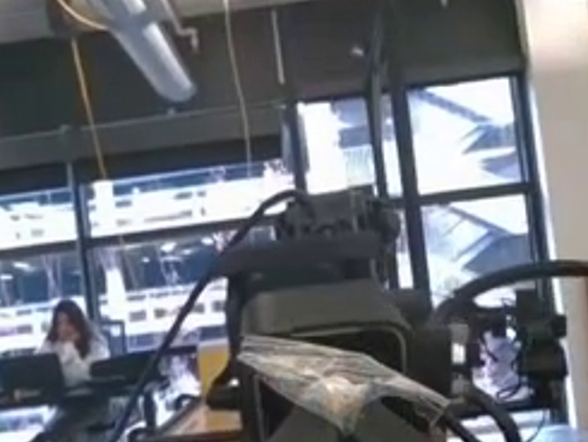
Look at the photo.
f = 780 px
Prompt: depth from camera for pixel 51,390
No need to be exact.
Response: 12 ft.

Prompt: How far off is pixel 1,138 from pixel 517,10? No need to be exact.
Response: 10 ft.

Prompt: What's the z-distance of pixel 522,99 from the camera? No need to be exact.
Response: 16 ft.

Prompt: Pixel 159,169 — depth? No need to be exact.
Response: 15 ft.

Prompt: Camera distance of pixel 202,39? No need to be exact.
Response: 15 ft.

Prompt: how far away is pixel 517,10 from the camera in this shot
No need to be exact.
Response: 15 ft.

